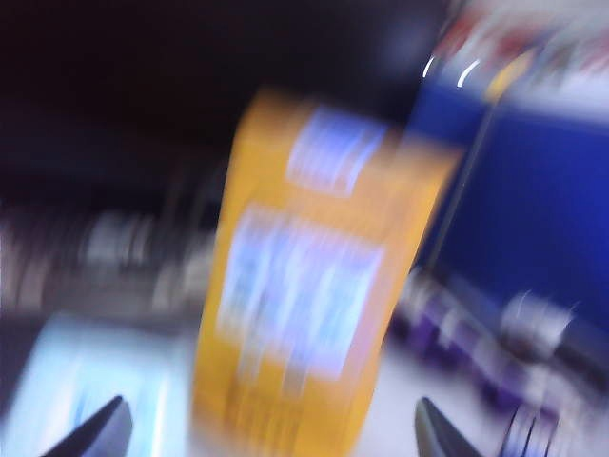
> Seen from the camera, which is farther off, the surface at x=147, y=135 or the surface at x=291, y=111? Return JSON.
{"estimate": "surface at x=291, y=111"}
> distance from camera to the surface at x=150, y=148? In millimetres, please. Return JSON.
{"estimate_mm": 522}
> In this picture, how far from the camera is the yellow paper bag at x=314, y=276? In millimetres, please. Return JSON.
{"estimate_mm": 334}
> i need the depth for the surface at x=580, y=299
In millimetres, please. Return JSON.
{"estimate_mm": 793}
